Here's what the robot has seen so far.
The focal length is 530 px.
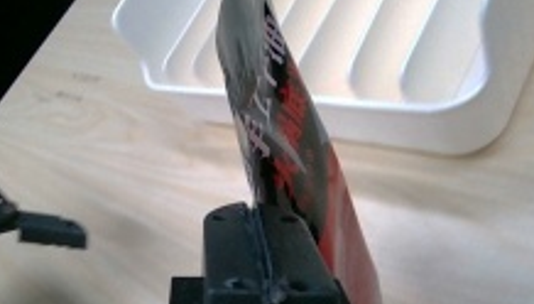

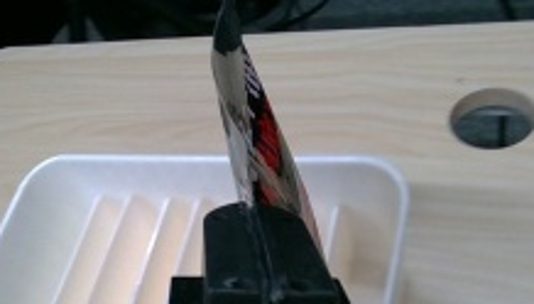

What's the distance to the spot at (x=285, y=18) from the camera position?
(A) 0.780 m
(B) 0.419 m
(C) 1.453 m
C
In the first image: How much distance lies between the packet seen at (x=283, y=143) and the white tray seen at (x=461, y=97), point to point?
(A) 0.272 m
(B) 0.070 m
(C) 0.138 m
C
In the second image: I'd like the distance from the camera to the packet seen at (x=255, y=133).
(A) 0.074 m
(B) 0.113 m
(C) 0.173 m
B
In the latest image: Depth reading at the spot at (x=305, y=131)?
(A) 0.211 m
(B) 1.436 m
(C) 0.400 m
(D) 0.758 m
C
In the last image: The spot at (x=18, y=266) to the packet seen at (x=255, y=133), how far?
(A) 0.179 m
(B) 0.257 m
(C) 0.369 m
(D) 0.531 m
B
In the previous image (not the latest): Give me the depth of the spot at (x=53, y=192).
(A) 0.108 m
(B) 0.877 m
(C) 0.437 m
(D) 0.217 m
C
